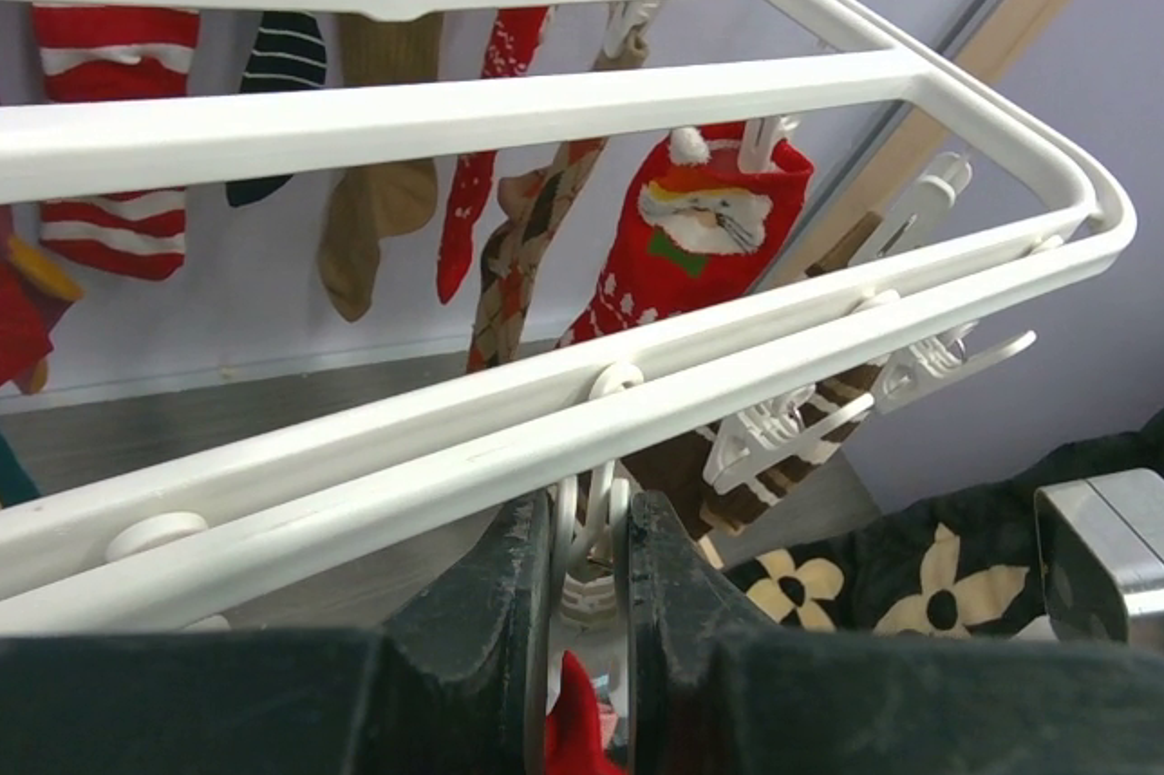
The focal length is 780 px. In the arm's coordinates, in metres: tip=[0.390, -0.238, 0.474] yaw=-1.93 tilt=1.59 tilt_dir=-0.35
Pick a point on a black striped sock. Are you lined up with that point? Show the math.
Black striped sock: at (284, 69)
Going straight down, the gripper lands at: (583, 507)
Error right in the image: about -0.125 m
Error up in the image: about 0.324 m
Image right, in the arm's axes = (cos(yaw), sin(yaw)) = (cos(-1.93), sin(-1.93)) = (-0.352, -0.936)
Image up, in the arm's axes = (-sin(yaw), cos(yaw)) = (0.936, -0.352)
Move = error right * image right + error up * image up = -0.125 * (-0.352, -0.936) + 0.324 * (0.936, -0.352) = (0.347, 0.003) m
New position = tip + move = (0.390, -0.238) + (0.347, 0.003) = (0.737, -0.235) m
Distance to move = sqrt(0.347^2 + 0.003^2) = 0.347 m
Lined up (within 0.02 m)? 0.347 >= 0.02, so no
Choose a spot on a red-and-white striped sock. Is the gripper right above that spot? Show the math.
Red-and-white striped sock: at (114, 47)
Going straight down, the gripper lands at: (583, 507)
Error right in the image: about -0.194 m
Error up in the image: about 0.289 m
Image right, in the arm's axes = (cos(yaw), sin(yaw)) = (cos(-1.93), sin(-1.93)) = (-0.352, -0.936)
Image up, in the arm's axes = (-sin(yaw), cos(yaw)) = (0.936, -0.352)
Move = error right * image right + error up * image up = -0.194 * (-0.352, -0.936) + 0.289 * (0.936, -0.352) = (0.339, 0.080) m
New position = tip + move = (0.390, -0.238) + (0.339, 0.080) = (0.729, -0.158) m
Distance to move = sqrt(0.339^2 + 0.080^2) = 0.348 m
Lined up (within 0.02 m)? 0.348 >= 0.02, so no
